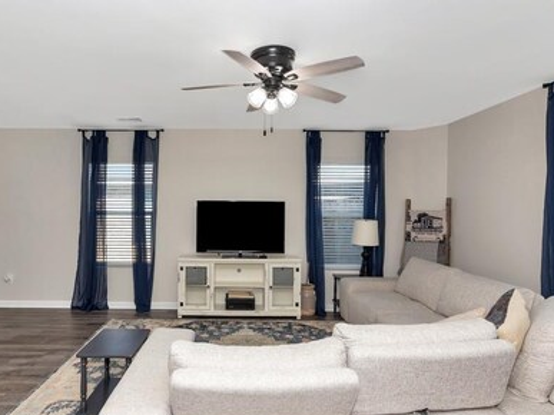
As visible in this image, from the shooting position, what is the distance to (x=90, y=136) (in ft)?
17.4

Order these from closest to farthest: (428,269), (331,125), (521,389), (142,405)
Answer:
(142,405)
(521,389)
(428,269)
(331,125)

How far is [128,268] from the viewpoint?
17.9 ft

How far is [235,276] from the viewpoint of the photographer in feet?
17.6

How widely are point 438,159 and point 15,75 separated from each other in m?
5.31

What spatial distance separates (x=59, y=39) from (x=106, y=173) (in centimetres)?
309

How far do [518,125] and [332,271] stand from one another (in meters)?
2.82

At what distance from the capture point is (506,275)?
15.0 feet

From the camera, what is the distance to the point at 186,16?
2.29 metres

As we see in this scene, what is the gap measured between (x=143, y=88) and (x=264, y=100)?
151 cm

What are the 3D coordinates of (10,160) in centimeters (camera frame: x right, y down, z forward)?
(-388, -68, 521)

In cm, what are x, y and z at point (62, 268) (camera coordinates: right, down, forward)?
(-315, 89, 532)

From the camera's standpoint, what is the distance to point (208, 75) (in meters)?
3.31

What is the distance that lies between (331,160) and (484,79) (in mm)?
2354

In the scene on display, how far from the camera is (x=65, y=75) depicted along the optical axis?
126 inches

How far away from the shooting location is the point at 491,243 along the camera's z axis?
480 cm

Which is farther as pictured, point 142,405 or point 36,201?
point 36,201

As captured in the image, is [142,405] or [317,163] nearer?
[142,405]

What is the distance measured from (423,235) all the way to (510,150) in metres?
1.65

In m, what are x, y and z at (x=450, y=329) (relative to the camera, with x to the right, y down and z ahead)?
(0.84, 0.61, 2.08)

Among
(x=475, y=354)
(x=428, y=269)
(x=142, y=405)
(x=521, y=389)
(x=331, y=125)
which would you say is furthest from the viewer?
(x=331, y=125)

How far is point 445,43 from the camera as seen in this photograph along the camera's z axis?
2905 millimetres

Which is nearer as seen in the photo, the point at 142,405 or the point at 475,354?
the point at 142,405
